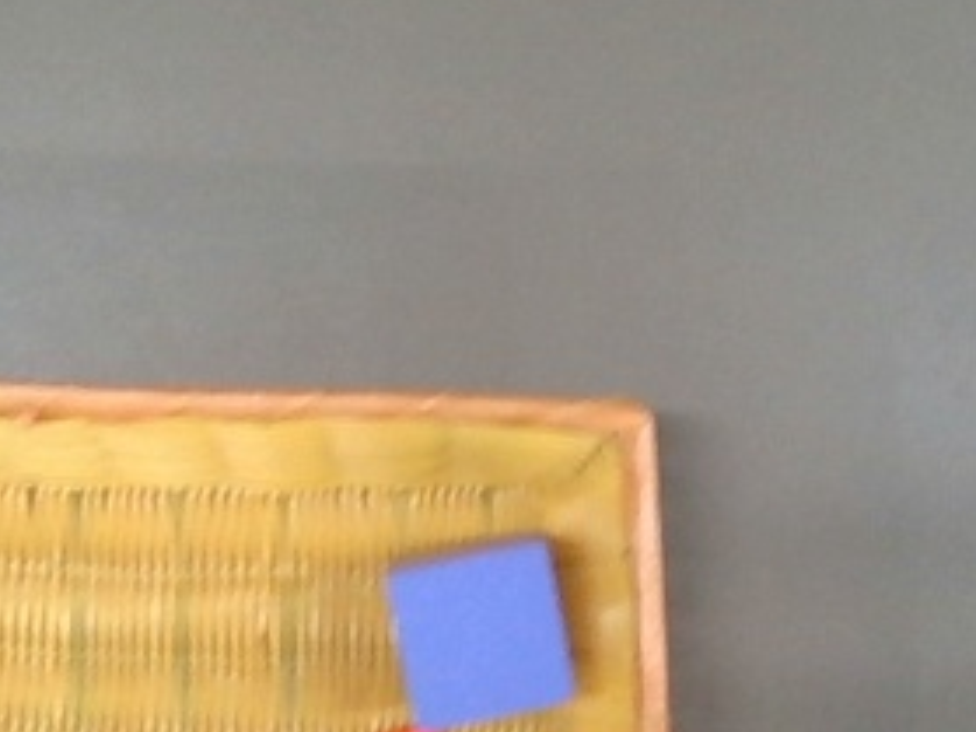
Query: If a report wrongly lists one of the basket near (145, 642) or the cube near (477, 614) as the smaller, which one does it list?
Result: the basket
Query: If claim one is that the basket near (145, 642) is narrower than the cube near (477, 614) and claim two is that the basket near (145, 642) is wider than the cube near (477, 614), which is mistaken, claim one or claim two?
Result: claim one
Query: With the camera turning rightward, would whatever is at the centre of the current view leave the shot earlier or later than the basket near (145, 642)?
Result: later
